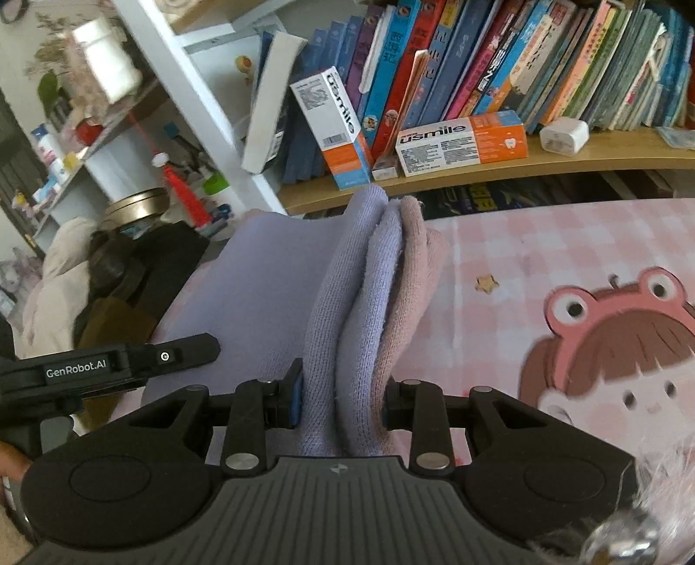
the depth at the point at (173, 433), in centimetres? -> about 6.1 cm
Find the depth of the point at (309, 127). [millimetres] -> about 385 mm
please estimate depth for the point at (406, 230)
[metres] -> about 0.133 m
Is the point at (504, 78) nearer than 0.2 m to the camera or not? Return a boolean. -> false
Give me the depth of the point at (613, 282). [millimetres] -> about 188 mm
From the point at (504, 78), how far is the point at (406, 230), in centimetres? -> about 29.4 cm
